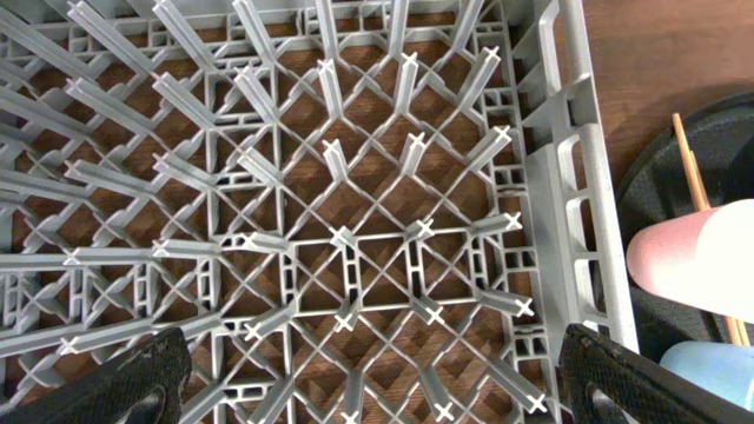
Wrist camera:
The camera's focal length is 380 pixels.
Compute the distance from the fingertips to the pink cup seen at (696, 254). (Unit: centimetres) From the end effector fingertips to the pink cup seen at (696, 254) it is 24.2 centimetres.
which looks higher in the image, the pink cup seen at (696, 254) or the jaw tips In the image, the pink cup seen at (696, 254) appears higher than the jaw tips.
